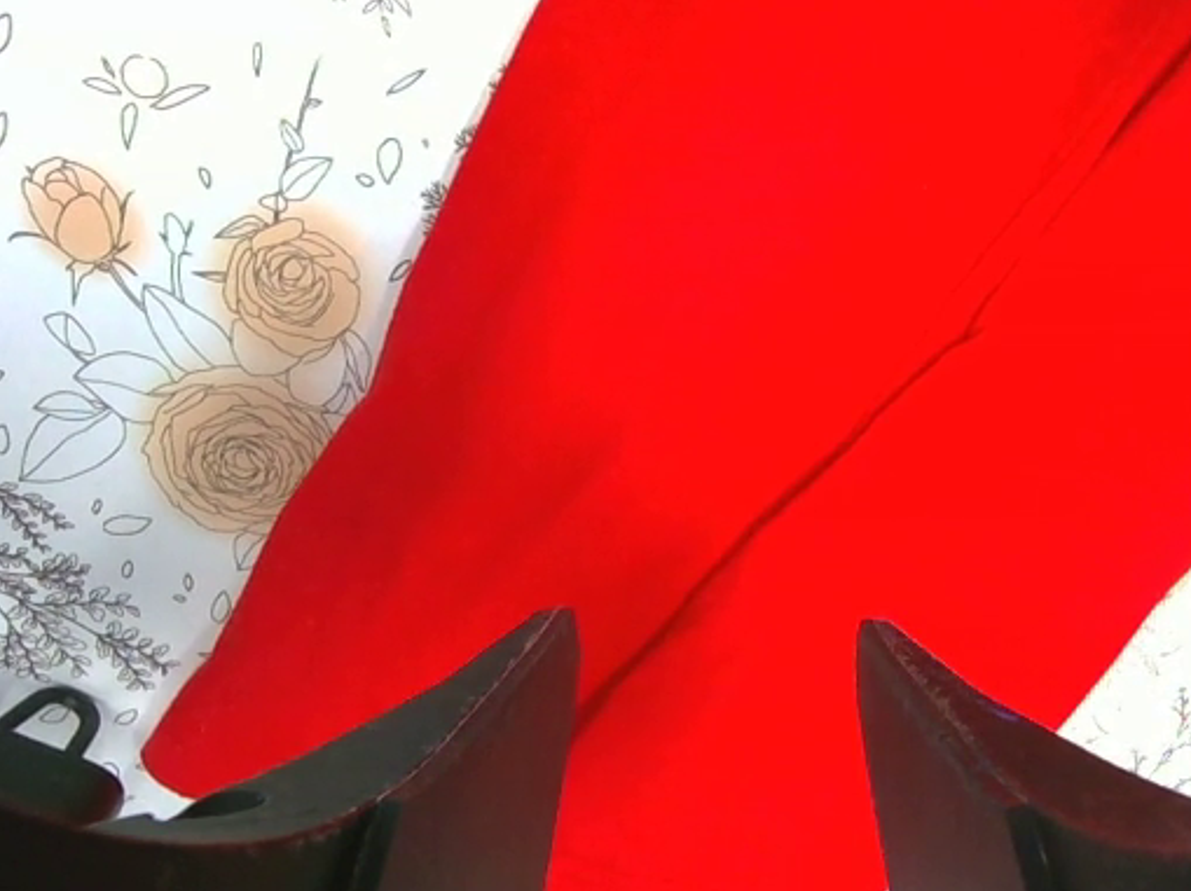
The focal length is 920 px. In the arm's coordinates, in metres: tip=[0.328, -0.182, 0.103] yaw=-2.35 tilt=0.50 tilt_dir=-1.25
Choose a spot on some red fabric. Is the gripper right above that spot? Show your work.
Red fabric: pixel (918, 293)
Going straight down, the gripper lands at: (635, 458)
Error right in the image ≈ 0.069 m
Error up in the image ≈ 0.037 m
Image right, in the arm's axes = (cos(yaw), sin(yaw)) = (cos(-2.35), sin(-2.35)) = (-0.703, -0.711)
Image up, in the arm's axes = (-sin(yaw), cos(yaw)) = (0.711, -0.703)
Move = error right · image right + error up · image up = 0.069 · (-0.703, -0.711) + 0.037 · (0.711, -0.703) = (-0.022, -0.075) m
Target = tip + move = (0.328, -0.182) + (-0.022, -0.075) = (0.306, -0.257) m
Distance to move = √((-0.022)² + (-0.075)²) = 0.078 m
Lined up (within 0.02 m)? 0.078 ≥ 0.02, so no
